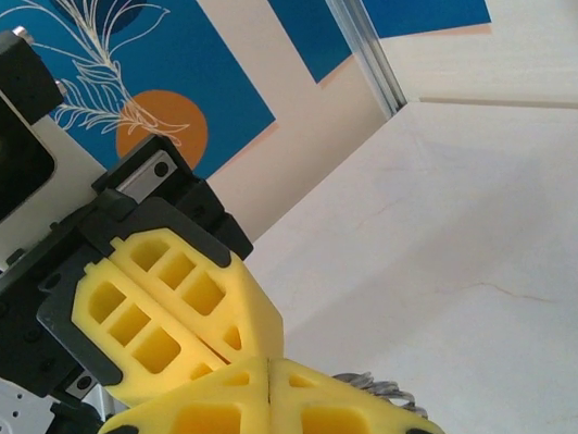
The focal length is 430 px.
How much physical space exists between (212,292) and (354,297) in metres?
0.450

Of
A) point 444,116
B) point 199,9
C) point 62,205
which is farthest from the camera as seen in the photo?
point 444,116

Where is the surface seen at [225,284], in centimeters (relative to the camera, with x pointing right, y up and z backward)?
(-1.8, -1.9, -12.0)

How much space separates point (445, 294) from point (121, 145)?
21.56 inches

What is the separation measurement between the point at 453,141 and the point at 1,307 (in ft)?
2.220

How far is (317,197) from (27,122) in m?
0.678

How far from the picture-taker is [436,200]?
1.992ft

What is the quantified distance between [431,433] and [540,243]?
1.557 feet

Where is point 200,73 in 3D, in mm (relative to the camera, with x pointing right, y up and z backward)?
(-153, 248, -734)

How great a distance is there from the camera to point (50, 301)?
0.123 metres

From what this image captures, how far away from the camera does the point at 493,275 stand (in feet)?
1.537

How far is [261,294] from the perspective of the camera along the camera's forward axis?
0.423ft

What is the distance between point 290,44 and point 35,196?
0.733 metres

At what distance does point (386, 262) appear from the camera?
0.570m

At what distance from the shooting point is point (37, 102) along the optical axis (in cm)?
12.2

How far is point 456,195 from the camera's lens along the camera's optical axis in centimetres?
59.3

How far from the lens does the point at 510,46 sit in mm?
625

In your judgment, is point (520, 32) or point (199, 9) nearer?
point (520, 32)

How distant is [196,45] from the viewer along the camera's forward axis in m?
0.720

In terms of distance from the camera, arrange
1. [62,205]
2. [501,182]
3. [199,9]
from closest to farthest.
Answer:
[62,205], [501,182], [199,9]

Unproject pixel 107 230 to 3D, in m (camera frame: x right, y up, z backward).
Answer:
(-0.059, -0.004, -0.135)

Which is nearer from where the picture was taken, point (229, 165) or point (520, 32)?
point (520, 32)

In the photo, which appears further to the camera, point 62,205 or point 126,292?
point 62,205
